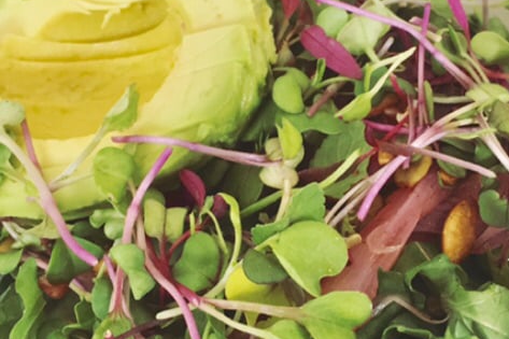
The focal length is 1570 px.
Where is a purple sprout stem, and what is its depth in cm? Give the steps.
Pixel: (133, 219)
Endpoints: (112, 310), (168, 147)
Span in the image = √((168 - 112)² + (310 - 147)²) = 172 px
True span ≈ 4.4 cm
Distance from the camera = focal length × true span / span in the image = 1570 × 4.4 / 172 = 40.2 cm
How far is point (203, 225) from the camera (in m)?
0.411
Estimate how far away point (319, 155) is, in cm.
41.8
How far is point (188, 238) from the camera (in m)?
0.403
